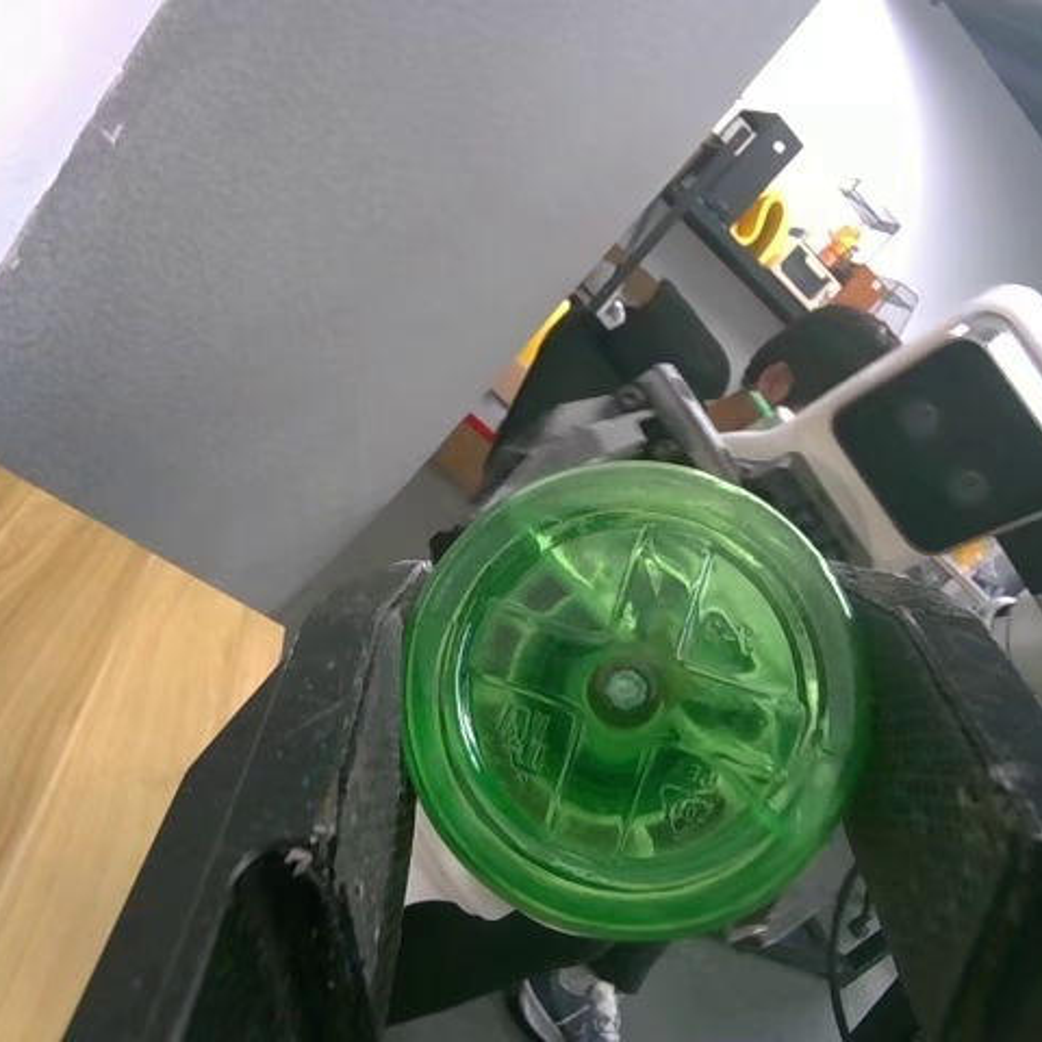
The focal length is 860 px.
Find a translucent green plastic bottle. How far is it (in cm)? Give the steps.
Location: (634, 715)
Endpoints: (636, 463), (636, 938)
Apparent span = 938 − 463 = 475 px
Real span ≈ 4.5 cm
Distance from the camera = focal length × real span ÷ apparent span = 860 × 4.5 ÷ 475 = 8.1 cm
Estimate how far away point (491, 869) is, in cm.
8.0
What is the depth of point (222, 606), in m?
0.555
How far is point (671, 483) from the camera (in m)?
0.088
